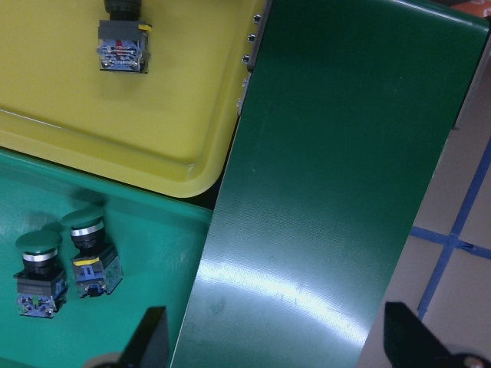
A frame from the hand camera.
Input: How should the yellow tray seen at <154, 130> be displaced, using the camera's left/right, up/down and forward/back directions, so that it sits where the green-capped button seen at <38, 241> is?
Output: 10.5 cm to the left, 10.2 cm down, 0.4 cm back
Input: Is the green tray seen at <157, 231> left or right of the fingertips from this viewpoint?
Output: left
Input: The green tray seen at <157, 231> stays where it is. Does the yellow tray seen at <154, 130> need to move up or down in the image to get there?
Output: down
